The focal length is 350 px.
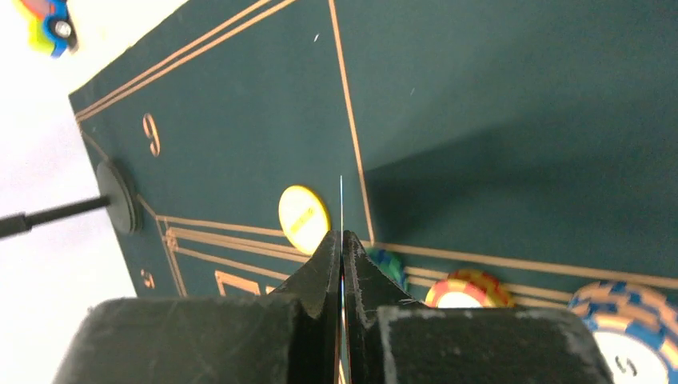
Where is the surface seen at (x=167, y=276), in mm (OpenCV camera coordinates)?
(-244, 109, 473)

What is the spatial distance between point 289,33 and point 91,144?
48.0cm

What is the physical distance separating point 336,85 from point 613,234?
148 mm

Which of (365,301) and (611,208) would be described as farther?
(611,208)

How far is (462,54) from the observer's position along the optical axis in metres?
0.15

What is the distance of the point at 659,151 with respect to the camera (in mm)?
117

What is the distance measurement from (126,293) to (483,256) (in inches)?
27.19

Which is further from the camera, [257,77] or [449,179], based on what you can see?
[257,77]

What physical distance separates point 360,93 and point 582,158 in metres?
0.11

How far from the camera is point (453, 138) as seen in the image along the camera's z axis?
0.529 ft

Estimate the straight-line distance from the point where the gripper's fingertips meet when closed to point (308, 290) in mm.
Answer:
64

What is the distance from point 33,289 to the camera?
0.55 metres

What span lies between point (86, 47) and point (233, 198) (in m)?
0.32

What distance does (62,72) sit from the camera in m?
0.52

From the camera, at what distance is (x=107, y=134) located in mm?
466

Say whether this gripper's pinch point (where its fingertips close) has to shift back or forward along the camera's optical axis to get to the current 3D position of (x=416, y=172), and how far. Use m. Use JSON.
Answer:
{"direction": "forward", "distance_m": 0.031}

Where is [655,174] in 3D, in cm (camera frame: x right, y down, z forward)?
(10.8, -0.8, 11.9)

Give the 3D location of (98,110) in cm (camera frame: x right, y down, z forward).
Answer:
(-33.3, -11.7, 46.3)

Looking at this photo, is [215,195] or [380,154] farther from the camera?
[215,195]

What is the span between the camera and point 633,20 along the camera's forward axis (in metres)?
0.11

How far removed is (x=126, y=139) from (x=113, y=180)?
75 mm

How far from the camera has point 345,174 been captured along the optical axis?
21.1cm

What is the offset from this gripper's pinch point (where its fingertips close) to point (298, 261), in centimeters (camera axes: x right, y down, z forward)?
(-3.4, 2.3, 11.9)

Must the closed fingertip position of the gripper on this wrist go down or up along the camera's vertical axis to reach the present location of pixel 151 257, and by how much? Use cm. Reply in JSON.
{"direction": "down", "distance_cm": 6.0}

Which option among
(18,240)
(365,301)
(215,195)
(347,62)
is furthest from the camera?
(18,240)

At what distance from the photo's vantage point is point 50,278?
1.852 ft

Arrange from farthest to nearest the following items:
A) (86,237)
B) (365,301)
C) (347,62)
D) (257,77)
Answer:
(86,237) > (257,77) > (347,62) > (365,301)
